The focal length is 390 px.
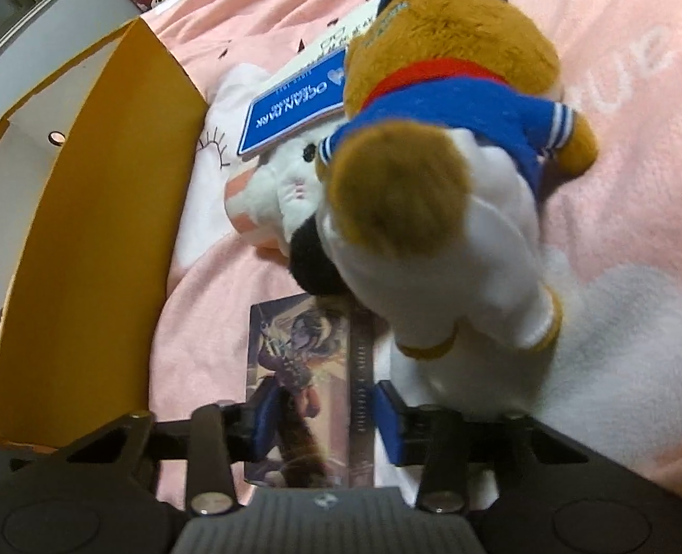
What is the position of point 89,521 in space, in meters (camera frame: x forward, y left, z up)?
(0.043, 0.038, -0.037)

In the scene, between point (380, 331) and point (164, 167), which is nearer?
point (380, 331)

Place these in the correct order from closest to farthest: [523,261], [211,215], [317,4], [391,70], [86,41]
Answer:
[523,261]
[391,70]
[211,215]
[317,4]
[86,41]

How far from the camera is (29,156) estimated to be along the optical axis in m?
0.33

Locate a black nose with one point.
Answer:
[310, 152]

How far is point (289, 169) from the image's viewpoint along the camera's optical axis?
0.501ft

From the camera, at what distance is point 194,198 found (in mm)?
274

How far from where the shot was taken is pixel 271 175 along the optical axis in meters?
0.16

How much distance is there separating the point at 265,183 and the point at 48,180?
123 millimetres

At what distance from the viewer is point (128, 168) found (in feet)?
0.74

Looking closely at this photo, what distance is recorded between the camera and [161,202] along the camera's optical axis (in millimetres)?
258

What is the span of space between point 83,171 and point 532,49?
0.23 meters

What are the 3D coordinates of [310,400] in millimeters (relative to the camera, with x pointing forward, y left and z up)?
(131, 10, -42)

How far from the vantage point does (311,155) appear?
147mm

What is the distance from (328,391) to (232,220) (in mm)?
112

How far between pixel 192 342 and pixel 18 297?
102 mm

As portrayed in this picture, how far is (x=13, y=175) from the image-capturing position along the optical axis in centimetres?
30.7

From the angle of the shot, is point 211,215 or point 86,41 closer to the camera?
point 211,215

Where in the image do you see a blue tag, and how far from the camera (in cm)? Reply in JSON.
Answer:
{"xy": [293, 104], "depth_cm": 15.6}
